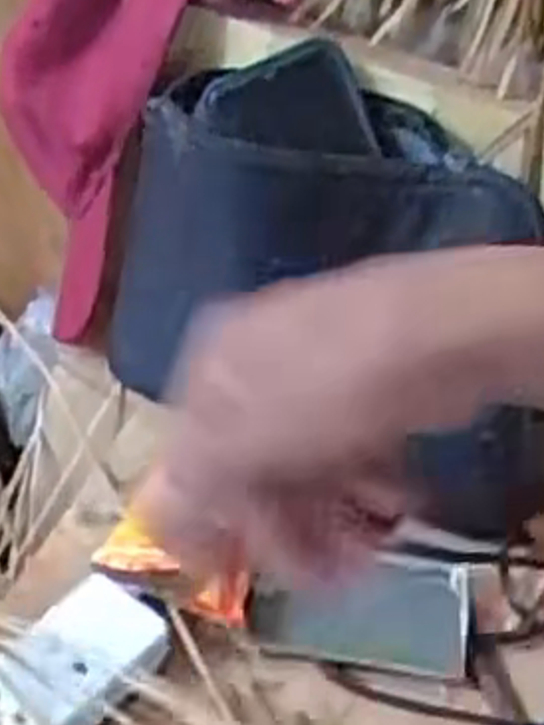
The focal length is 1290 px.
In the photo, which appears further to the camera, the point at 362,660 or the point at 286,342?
the point at 362,660

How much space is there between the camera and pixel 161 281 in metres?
0.64

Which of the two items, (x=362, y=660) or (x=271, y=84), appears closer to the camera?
(x=362, y=660)

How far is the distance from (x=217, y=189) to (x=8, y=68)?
168 mm

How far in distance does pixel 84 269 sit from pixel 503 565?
0.29 metres

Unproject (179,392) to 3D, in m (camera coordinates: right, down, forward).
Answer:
(-0.049, 0.015, 0.687)

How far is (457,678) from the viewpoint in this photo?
1.979ft

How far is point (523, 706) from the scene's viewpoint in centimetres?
60.5

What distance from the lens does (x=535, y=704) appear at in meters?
0.61

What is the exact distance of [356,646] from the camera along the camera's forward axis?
599 millimetres

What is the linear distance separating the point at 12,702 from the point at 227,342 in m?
0.24

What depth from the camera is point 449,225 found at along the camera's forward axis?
2.010ft

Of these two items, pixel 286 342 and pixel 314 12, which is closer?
pixel 286 342

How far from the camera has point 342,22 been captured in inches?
29.15

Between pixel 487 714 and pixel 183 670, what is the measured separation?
142 mm

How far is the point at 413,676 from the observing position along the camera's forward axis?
0.60 metres

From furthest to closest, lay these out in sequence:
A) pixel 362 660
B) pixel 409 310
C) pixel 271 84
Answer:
1. pixel 271 84
2. pixel 362 660
3. pixel 409 310

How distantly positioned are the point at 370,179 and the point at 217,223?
7.5 centimetres

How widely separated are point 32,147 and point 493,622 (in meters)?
0.36

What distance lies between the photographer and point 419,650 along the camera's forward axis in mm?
605

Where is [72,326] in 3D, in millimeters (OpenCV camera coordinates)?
(-121, -22, 782)

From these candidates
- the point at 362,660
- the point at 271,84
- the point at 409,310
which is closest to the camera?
the point at 409,310

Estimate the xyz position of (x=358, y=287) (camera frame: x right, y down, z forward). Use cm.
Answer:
(2.5, -2.2, 37.6)
